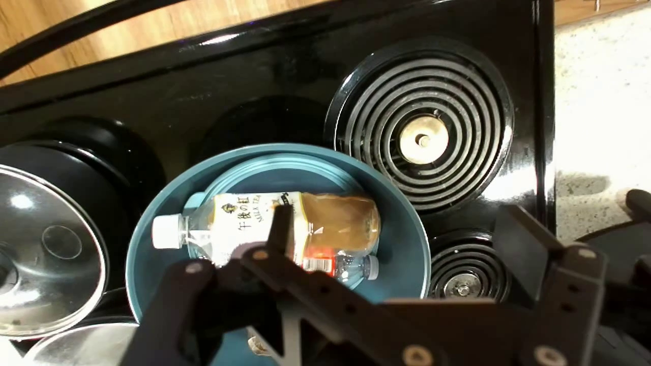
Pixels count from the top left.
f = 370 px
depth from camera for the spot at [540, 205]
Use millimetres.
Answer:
It's roughly 503 mm from the lens.
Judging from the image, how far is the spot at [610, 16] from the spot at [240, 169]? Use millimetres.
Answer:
Approximately 505 mm.
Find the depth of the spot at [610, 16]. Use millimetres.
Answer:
I'd say 480 mm.
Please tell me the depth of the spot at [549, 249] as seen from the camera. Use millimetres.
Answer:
126 mm.
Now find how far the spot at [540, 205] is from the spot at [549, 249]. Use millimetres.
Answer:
Close to 433 mm.
